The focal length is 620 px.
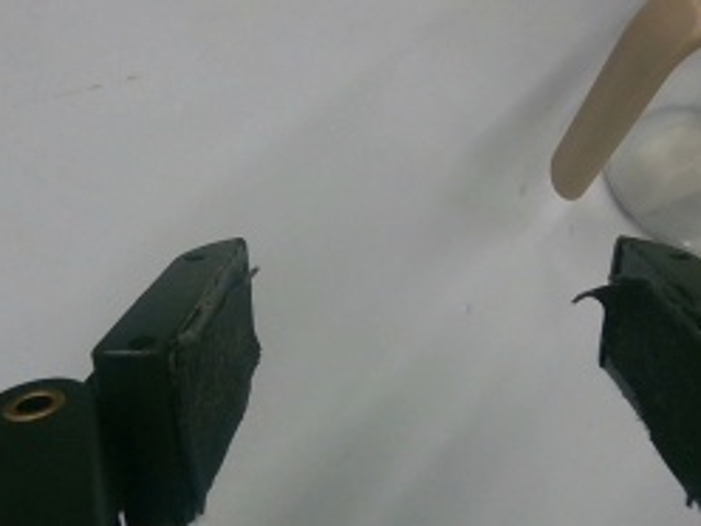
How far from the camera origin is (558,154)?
0.636 feet

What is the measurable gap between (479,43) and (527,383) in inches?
5.88

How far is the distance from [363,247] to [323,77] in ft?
0.260

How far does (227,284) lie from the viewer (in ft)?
0.300

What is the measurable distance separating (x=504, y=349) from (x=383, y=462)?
5.3 centimetres

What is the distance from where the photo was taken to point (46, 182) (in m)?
0.216

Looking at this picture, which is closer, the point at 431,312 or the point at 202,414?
the point at 202,414

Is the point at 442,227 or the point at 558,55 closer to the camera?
the point at 442,227

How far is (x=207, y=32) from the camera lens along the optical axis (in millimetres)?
256

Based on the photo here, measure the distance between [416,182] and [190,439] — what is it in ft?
0.529

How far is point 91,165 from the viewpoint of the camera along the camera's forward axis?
22.0 cm

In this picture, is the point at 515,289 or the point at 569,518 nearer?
the point at 569,518

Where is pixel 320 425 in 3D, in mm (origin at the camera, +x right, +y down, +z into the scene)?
(-8, 47, 176)

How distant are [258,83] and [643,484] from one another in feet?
0.637

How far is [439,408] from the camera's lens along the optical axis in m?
0.181

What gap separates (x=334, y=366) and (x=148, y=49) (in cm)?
15.1

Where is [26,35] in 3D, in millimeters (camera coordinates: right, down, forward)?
(-126, -89, 251)

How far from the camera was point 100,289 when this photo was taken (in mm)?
196

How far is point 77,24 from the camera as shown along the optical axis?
25.5 centimetres

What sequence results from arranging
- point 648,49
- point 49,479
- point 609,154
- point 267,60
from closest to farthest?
point 49,479 < point 648,49 < point 609,154 < point 267,60

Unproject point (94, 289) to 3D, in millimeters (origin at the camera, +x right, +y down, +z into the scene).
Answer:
(-79, 9, 196)

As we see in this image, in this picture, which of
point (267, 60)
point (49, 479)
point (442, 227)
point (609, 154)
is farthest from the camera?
point (267, 60)

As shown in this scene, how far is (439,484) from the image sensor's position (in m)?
0.169
